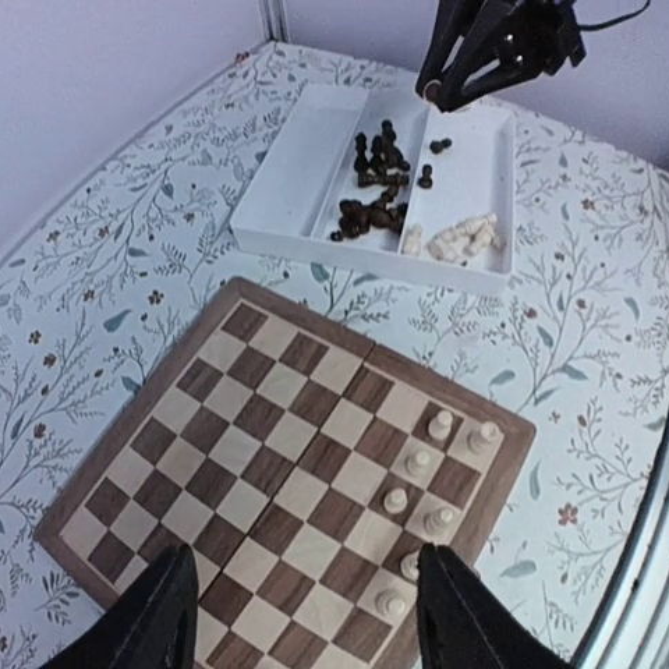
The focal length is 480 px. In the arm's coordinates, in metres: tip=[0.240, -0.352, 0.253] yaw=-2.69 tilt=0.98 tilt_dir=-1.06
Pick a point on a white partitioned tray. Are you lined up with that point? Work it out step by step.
White partitioned tray: at (286, 215)
Spot straight below the gripper: (337, 576)
Offset right in the image ≈ -0.044 m
Offset up in the image ≈ 0.343 m
Image right, in the arm's axes = (cos(yaw), sin(yaw)) = (cos(-2.69), sin(-2.69)) = (-0.900, -0.436)
Image up, in the arm's axes = (-sin(yaw), cos(yaw)) = (0.436, -0.900)
Move = offset right · image right + offset up · image up = -0.044 · (-0.900, -0.436) + 0.343 · (0.436, -0.900) = (0.189, -0.290) m
New position = tip + move = (0.240, -0.352) + (0.189, -0.290) = (0.429, -0.642) m
Distance to move = √(0.189² + (-0.290)²) = 0.346 m
Lined up (within 0.02 m)? 0.346 ≥ 0.02, so no
